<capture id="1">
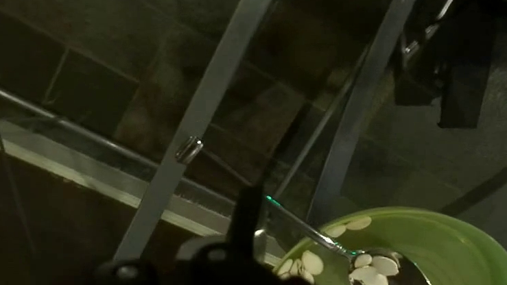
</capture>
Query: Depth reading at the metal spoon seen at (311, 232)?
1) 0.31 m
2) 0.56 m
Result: 1
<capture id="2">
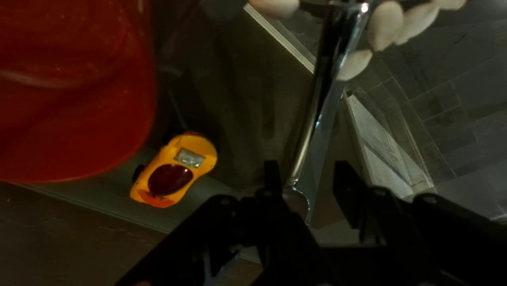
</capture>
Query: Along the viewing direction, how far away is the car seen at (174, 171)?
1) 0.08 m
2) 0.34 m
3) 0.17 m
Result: 3
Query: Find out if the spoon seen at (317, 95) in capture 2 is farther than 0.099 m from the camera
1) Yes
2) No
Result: 1
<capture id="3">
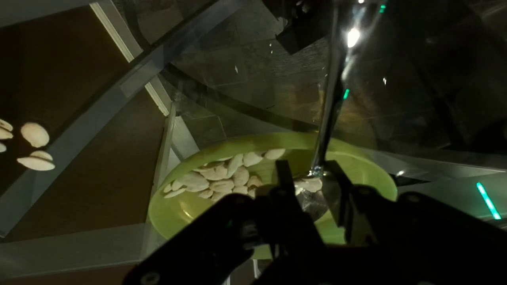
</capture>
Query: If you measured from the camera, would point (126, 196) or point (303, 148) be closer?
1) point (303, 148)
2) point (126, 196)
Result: 1
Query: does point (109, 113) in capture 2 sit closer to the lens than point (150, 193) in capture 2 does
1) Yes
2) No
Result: 1
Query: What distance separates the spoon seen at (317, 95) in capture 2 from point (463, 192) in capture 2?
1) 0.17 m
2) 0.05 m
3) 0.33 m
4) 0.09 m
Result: 1
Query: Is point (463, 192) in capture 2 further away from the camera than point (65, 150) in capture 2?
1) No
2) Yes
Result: 2
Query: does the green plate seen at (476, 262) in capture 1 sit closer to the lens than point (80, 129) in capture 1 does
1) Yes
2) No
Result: 1
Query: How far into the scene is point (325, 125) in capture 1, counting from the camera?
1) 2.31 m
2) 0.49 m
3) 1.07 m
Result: 3
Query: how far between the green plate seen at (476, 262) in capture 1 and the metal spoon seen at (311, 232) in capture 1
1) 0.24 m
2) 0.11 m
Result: 2
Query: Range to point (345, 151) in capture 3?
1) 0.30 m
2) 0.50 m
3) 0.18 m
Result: 3
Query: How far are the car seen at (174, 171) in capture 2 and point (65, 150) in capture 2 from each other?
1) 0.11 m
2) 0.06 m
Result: 2
